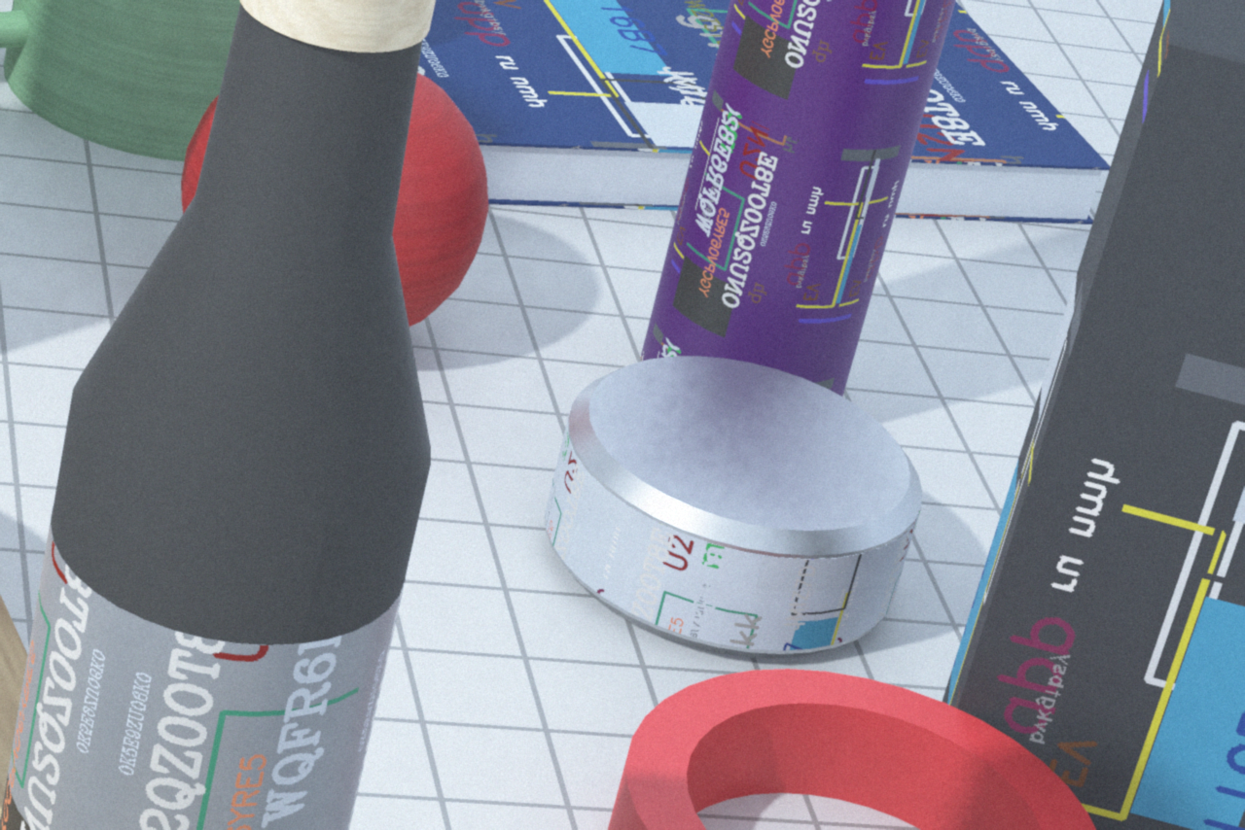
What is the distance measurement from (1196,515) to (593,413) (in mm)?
154

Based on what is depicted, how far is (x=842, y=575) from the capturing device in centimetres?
82.8

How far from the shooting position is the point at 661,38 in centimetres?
108.8

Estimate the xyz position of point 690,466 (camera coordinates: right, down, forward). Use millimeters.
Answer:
(15, 12, 835)

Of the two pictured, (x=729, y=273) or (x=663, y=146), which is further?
(x=663, y=146)

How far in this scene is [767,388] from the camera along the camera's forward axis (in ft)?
2.88

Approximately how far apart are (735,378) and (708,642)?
0.08m

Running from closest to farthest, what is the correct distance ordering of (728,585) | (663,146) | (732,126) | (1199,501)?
(1199,501)
(728,585)
(732,126)
(663,146)

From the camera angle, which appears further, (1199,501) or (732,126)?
(732,126)

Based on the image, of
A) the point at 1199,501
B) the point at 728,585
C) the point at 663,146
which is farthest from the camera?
the point at 663,146

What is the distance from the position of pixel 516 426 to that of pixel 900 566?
112 millimetres

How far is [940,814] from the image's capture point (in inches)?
30.98

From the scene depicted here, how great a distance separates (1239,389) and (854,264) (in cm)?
17.6

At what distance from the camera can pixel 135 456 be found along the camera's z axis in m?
0.58

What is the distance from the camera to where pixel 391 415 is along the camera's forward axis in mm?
586

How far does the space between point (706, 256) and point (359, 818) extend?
212 millimetres

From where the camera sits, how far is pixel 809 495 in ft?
2.74

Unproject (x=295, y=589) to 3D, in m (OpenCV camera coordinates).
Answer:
(-0.052, 0.028, 0.585)

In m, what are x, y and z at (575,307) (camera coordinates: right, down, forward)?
(-0.012, -0.028, 0.968)

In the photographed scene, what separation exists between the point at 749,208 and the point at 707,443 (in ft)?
0.25

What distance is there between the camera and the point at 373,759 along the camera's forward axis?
769mm

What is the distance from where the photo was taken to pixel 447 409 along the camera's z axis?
90.5cm

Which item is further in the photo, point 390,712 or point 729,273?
point 729,273
